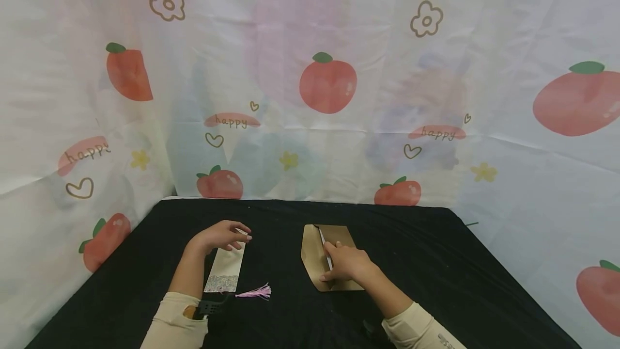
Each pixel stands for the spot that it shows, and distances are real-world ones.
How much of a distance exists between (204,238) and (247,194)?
0.36 m

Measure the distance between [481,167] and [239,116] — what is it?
2.471 feet

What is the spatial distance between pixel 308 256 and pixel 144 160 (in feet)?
1.94

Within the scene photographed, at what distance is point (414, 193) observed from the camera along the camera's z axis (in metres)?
0.80

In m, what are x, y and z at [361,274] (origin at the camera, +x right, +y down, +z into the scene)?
(0.118, 0.206, 0.437)

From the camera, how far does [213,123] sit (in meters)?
0.69

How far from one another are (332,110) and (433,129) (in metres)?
0.30

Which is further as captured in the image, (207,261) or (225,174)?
(225,174)

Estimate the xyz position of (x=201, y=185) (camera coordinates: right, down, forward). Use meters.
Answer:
(-0.330, 0.040, 0.792)

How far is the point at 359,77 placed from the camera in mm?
613

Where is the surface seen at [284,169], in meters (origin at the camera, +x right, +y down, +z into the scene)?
(-0.044, -0.020, 0.744)

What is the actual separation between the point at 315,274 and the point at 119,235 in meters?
0.52

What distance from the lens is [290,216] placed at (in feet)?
2.37

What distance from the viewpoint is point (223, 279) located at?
0.54 meters

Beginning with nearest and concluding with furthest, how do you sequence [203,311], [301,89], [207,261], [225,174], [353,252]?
[203,311]
[353,252]
[207,261]
[301,89]
[225,174]

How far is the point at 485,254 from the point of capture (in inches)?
24.92

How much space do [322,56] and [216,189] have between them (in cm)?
56.0

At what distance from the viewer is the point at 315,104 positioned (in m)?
0.65

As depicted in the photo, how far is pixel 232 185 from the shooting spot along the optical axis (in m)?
0.80

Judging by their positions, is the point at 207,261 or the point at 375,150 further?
the point at 375,150

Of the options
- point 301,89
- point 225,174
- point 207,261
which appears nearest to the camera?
point 207,261

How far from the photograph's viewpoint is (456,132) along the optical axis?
0.68 metres

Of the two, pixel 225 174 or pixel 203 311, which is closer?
pixel 203 311
